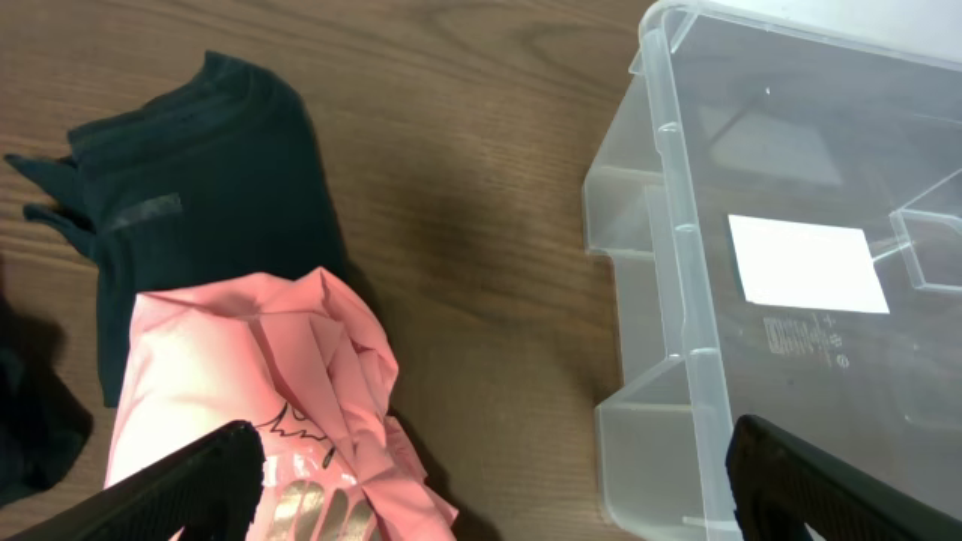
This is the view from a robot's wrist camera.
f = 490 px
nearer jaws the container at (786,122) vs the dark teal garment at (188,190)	the dark teal garment
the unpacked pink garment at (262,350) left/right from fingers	10 cm left
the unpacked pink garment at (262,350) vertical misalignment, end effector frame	5 cm down
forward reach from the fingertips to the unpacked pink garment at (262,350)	10 cm
